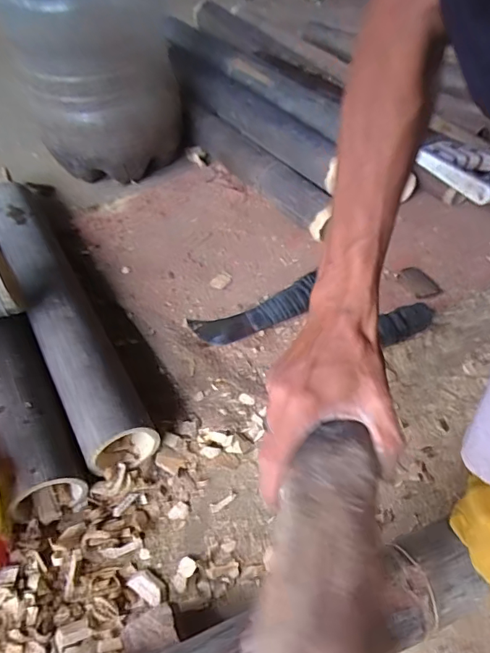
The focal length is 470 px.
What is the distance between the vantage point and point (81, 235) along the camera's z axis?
734mm

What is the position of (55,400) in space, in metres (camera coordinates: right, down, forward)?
(-0.195, 0.076, 0.483)

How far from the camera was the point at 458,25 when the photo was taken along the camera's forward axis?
25.8 centimetres

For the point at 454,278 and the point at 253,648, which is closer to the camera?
the point at 253,648

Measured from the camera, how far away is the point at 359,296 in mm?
329

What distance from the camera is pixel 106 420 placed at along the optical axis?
444 mm

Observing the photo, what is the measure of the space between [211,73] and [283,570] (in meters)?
0.866

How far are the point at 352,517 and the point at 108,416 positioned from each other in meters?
0.267

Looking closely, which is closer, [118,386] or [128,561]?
[128,561]

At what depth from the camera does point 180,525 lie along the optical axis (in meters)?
0.447

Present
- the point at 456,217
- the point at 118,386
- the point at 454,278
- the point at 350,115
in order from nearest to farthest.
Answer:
the point at 350,115 → the point at 118,386 → the point at 454,278 → the point at 456,217

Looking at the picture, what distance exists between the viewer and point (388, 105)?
32.2 cm

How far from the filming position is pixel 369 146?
333 mm

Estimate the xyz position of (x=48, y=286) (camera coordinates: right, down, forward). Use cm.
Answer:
(-23.6, -4.7, 56.9)

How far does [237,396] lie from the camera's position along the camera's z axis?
1.745 ft

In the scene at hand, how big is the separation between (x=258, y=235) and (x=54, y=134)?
36.8 centimetres

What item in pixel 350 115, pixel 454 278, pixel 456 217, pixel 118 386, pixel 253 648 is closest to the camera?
pixel 253 648

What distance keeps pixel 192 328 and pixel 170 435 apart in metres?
0.153

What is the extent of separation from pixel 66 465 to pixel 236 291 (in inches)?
12.41

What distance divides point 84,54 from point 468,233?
61.3 cm

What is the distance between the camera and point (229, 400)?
0.530 m

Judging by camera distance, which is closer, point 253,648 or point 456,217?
point 253,648

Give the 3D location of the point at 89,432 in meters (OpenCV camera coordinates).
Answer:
(-0.148, 0.102, 0.446)
